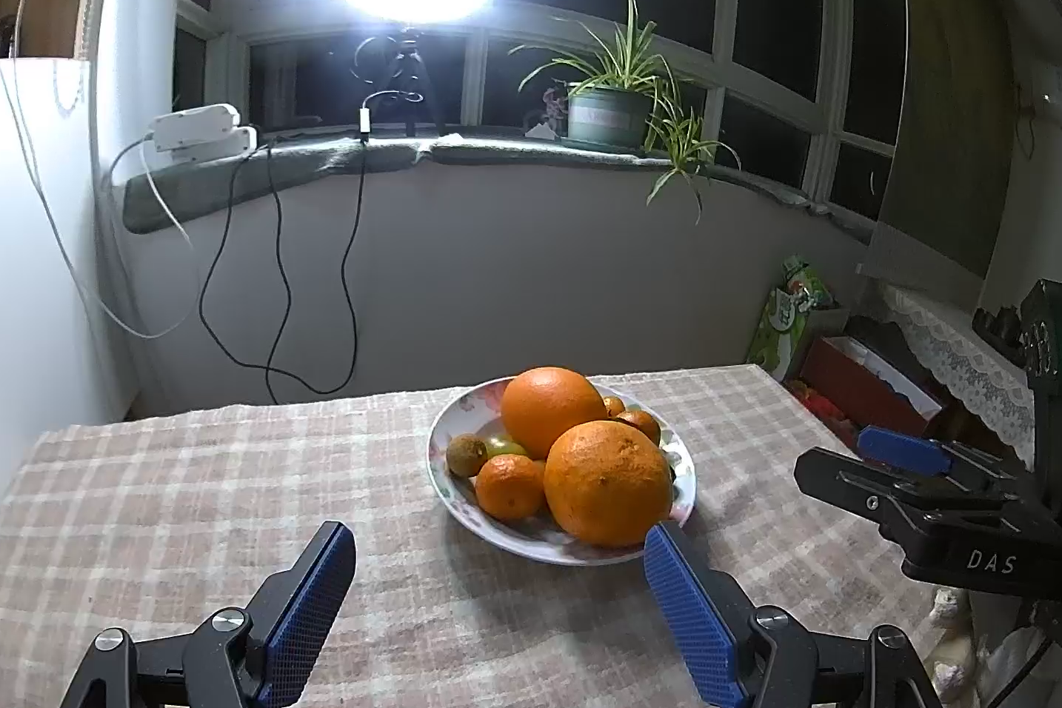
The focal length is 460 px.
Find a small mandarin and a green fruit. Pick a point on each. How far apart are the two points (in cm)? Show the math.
Small mandarin: at (509, 486), depth ≈ 24.9 cm
Green fruit: at (506, 445), depth ≈ 28.9 cm
Offset across the image ≈ 1.9 cm
Depth offset = 28.9 - 24.9 = 4.0 cm
Distance = √(offset across the image² + depth offset²) = √(1.9² + 4.0²) = 4.4 cm
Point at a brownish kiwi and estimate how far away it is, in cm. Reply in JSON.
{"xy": [466, 455], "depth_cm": 26.8}
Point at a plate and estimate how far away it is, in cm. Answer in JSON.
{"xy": [569, 552], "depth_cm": 23.4}
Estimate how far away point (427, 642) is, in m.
0.210
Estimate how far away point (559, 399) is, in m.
0.284
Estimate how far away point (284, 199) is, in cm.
48.6
